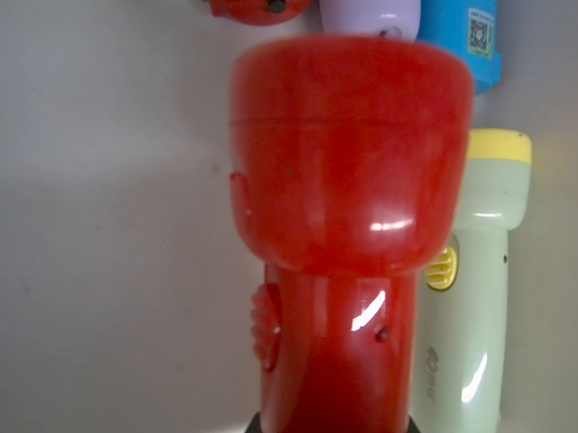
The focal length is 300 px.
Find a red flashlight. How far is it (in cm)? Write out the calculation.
Position in the image: (248, 5)
Opposite edges: (210, 6), (307, 6)
Span in pixels = 307 − 210 = 97 px
Actual span ≈ 3.3 cm
Depth = focal length × actual span / span in pixels = 300 × 3.3 / 97 = 10.2 cm
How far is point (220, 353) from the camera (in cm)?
11.8
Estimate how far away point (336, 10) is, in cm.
10.2
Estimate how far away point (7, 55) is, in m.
0.09
